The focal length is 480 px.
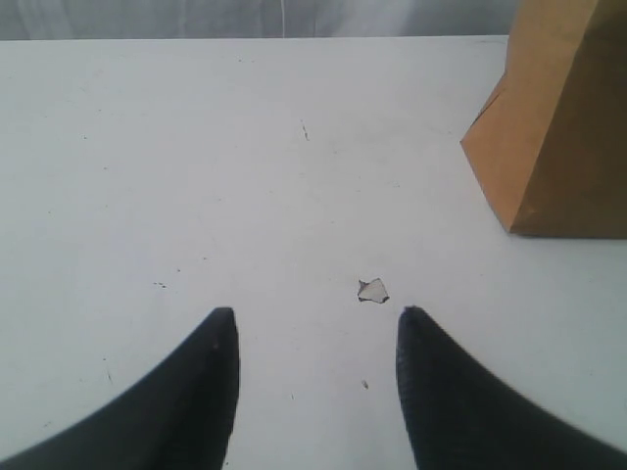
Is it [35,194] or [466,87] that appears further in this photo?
[466,87]

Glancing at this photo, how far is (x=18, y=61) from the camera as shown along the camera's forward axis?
0.609m

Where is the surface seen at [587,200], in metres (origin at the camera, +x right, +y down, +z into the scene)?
(0.211, -0.010, 0.373)

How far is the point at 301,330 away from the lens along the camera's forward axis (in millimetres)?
312

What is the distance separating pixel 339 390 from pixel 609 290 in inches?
8.66

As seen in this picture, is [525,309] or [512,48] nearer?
[525,309]

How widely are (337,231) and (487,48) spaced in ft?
1.499

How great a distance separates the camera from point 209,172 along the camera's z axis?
448 mm

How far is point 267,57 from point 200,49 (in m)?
0.094

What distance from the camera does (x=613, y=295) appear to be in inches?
13.84

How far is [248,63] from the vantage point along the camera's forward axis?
2.078 feet

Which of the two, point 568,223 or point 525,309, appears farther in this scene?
point 568,223

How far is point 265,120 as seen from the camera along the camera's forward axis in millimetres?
527

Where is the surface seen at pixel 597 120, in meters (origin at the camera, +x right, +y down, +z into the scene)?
(0.198, -0.064, 0.339)

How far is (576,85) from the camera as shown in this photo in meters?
0.329

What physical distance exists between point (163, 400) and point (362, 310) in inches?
10.20

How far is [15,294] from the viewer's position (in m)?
0.328
